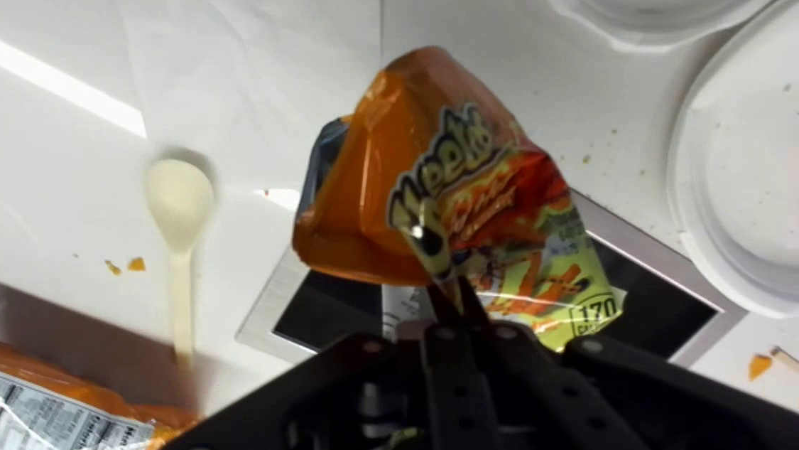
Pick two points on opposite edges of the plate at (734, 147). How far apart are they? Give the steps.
Actual size ~ 14.2 cm
Opposite edges: (733, 38), (733, 300)
Size in pixels = 300 - 38 = 262 px
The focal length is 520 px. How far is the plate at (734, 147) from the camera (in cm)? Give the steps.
Depth = focal length * actual size / size in pixels = 520 * 14.2 / 262 = 28.2 cm
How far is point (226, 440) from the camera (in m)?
0.090
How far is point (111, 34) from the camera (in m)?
0.251
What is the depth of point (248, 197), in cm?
29.1
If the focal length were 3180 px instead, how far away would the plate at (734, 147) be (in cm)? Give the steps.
Depth = focal length * actual size / size in pixels = 3180 * 14.2 / 262 = 172.4 cm
